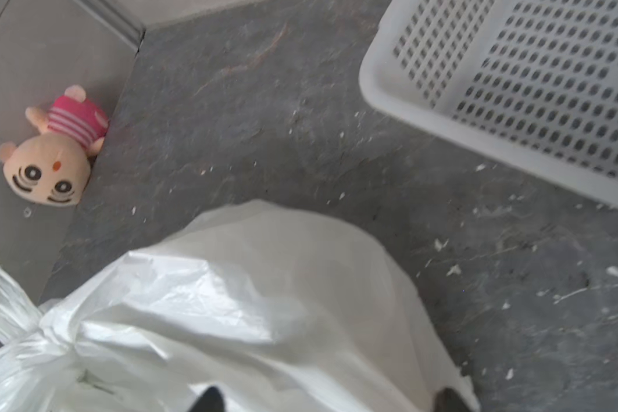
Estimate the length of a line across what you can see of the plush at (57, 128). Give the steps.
Physical size: about 18.6 cm
Edges: (29, 199), (75, 85)
Apparent size = sqrt((75 - 29)^2 + (199 - 85)^2) = 123 px
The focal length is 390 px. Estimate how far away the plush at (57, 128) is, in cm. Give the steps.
Depth = focal length * physical size / apparent size = 390 * 18.6 / 123 = 59.0 cm
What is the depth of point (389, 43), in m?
0.311
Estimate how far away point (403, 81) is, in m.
0.331
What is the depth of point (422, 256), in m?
0.344
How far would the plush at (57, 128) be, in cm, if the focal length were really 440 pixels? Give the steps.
Depth = focal length * physical size / apparent size = 440 * 18.6 / 123 = 66.5 cm
